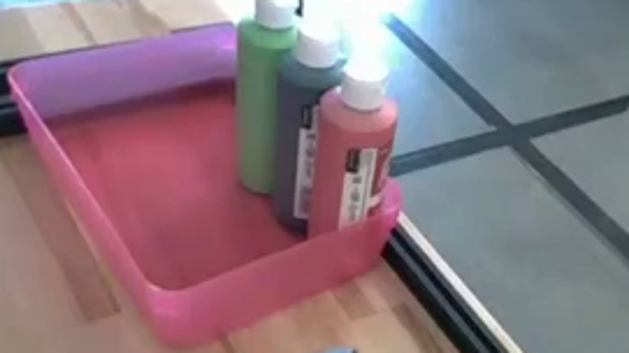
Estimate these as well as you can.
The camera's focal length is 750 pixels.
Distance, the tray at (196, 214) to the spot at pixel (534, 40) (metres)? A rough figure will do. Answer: I'd say 2.22 metres.
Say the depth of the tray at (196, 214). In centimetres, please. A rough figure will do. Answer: The tray at (196, 214) sits about 59 centimetres away.
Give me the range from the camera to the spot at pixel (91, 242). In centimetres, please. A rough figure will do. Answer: It's 57 centimetres away.
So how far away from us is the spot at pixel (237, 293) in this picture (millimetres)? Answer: That's 488 millimetres.
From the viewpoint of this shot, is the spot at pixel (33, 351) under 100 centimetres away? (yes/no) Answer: yes
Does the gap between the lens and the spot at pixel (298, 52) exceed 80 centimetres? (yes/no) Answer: no
